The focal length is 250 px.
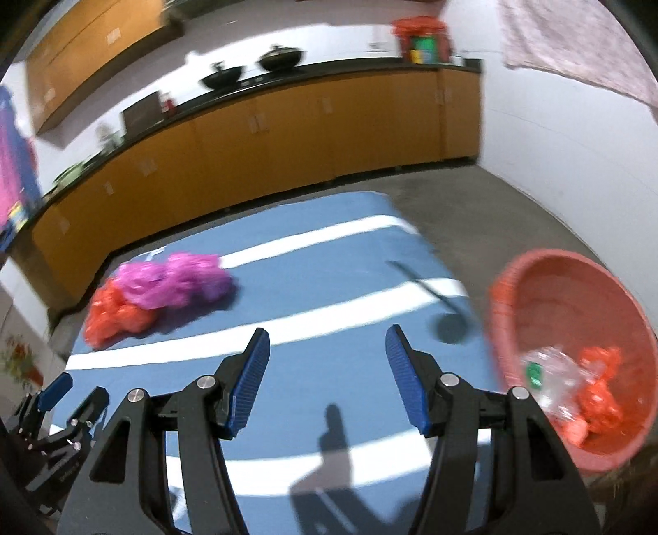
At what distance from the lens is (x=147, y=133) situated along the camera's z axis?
3.530 feet

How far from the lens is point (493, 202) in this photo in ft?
4.01

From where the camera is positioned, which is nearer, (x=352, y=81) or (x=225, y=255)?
(x=225, y=255)

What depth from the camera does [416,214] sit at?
4.033ft

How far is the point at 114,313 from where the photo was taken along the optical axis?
218 millimetres

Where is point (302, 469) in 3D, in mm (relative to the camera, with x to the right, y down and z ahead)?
(-18, 135, 129)

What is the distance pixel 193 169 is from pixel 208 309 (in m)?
1.41

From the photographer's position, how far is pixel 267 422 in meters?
0.16

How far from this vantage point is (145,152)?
114.2 centimetres

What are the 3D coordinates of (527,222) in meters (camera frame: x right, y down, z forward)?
(1.064, -0.241, 1.037)

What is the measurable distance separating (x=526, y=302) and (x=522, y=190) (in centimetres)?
150.6

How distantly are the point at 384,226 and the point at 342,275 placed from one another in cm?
9.7

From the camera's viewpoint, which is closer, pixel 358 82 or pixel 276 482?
pixel 276 482

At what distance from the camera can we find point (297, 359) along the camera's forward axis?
0.653ft

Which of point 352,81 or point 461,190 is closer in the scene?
point 352,81

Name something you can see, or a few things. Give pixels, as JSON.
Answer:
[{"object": "crushed clear plastic bottle", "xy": [551, 371]}, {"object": "red basin", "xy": [576, 288]}]

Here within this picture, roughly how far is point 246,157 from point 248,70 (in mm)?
803

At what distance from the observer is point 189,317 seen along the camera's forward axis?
255mm
